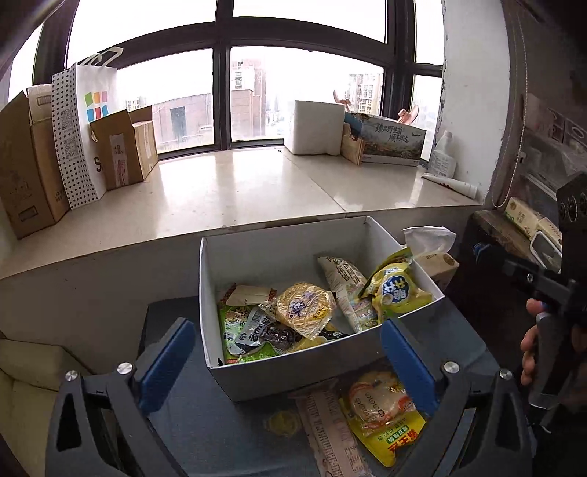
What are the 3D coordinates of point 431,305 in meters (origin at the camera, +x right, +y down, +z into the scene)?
(0.176, 0.064, 0.235)

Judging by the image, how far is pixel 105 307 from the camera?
0.33 meters

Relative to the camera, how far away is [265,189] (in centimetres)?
43.9

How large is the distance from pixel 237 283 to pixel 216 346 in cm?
15.2

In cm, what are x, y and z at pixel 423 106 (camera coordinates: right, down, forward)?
(55.8, -61.7, 66.5)

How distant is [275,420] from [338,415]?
3.11 inches

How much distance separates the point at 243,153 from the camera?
27.01 inches

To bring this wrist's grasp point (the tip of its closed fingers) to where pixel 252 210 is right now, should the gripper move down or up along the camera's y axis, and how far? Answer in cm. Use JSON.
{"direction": "up", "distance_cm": 10.8}

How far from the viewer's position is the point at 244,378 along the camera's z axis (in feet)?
0.64

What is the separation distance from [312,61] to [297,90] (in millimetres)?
150

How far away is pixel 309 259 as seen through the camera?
0.40m

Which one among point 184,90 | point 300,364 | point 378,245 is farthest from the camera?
point 184,90

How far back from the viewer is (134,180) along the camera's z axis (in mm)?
488

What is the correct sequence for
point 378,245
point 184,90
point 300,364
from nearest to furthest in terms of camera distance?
point 300,364, point 378,245, point 184,90

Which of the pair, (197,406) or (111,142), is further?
(111,142)

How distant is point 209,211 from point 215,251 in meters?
0.08

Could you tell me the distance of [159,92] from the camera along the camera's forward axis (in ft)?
1.78

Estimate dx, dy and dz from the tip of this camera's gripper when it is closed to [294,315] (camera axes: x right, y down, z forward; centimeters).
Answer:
(0.7, 4.7, 16.3)

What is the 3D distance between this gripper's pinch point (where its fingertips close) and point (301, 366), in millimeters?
114

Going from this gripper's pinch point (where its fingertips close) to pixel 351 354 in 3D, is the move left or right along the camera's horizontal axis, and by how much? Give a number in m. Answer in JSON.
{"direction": "right", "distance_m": 0.072}

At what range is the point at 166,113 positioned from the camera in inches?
23.83

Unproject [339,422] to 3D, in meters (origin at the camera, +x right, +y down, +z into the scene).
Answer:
(0.059, 0.197, 0.207)

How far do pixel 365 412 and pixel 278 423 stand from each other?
0.357 feet

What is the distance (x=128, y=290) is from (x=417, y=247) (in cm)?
51.9

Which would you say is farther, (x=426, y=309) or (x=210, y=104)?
(x=210, y=104)

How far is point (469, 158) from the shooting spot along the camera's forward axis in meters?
0.52

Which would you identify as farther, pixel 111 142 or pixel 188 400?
pixel 111 142
